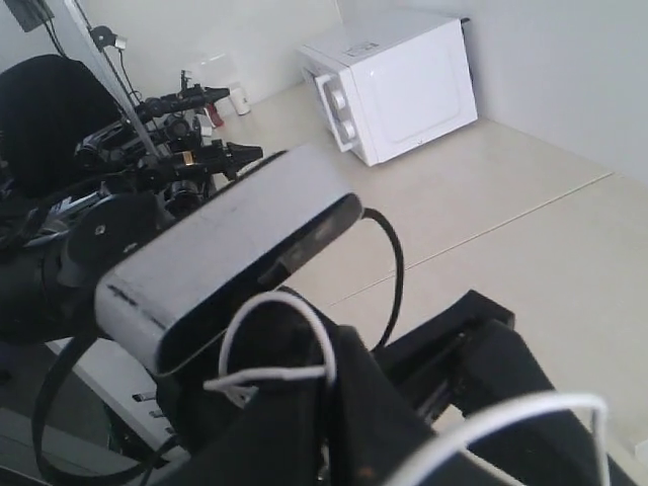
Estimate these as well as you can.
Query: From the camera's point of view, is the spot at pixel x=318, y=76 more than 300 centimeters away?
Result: no
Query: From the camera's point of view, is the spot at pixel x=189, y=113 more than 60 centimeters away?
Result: yes
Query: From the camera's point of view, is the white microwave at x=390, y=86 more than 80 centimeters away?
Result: yes
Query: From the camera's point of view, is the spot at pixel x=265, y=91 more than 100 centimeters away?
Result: yes
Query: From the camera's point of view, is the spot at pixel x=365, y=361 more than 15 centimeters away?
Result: no
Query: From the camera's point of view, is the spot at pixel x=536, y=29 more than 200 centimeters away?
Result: no
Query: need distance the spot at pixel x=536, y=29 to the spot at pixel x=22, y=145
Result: 192.6 centimeters
